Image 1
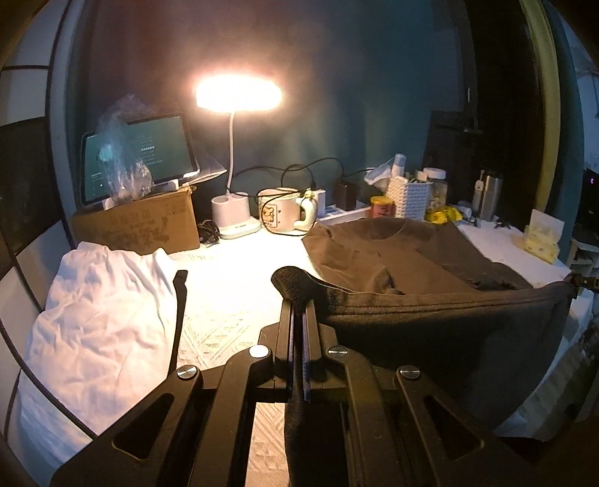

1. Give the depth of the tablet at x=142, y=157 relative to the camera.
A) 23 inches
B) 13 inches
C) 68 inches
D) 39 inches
B)
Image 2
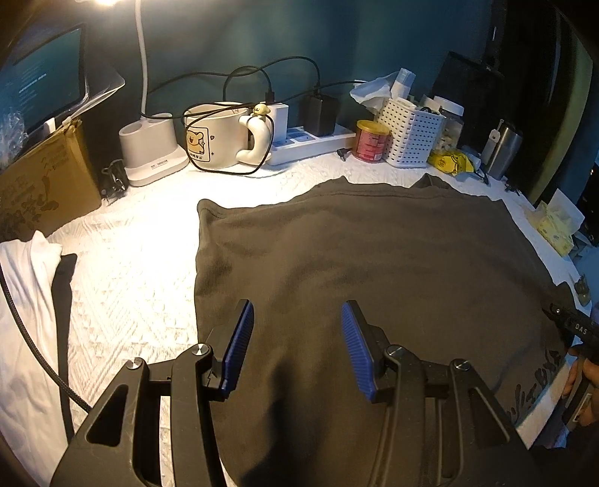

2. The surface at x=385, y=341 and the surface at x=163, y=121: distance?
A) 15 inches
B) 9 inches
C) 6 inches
A)
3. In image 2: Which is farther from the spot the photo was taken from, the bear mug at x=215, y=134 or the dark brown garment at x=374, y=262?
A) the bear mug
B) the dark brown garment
A)
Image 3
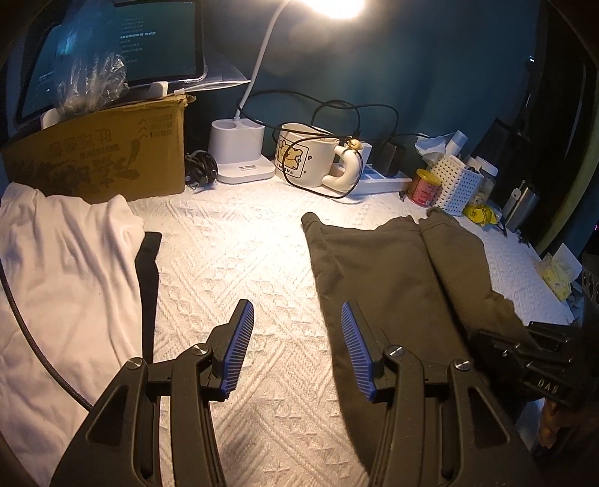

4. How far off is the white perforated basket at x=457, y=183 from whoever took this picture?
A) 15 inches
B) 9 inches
A)
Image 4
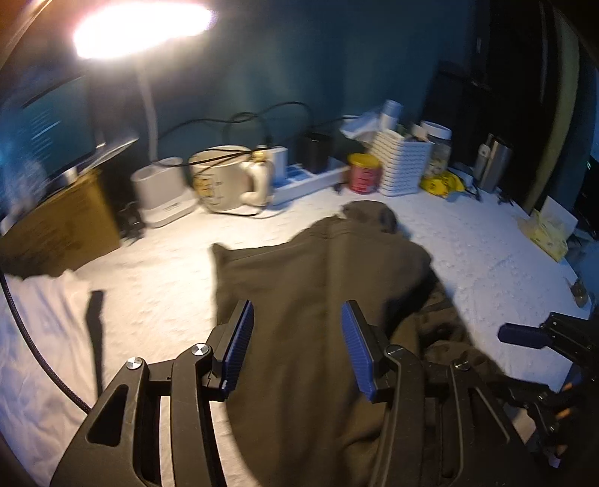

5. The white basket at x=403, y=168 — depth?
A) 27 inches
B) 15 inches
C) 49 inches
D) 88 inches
B)
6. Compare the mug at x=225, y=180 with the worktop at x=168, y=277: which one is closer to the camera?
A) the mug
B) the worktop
B)
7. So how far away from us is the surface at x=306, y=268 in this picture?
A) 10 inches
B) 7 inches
A)
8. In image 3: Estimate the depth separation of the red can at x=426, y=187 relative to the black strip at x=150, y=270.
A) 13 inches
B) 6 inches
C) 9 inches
C)
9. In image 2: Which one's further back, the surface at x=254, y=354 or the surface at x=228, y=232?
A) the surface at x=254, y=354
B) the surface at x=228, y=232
B)
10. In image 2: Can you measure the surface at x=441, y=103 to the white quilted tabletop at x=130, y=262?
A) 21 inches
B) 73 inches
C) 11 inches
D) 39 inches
A)
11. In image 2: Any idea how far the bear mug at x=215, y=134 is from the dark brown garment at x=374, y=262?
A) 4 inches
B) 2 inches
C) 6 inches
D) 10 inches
D)
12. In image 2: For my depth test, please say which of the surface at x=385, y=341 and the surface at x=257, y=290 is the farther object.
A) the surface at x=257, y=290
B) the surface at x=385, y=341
A)
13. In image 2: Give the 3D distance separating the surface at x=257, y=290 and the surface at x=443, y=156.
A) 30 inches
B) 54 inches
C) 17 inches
C)
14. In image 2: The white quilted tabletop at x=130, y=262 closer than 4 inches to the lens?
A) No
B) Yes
A)
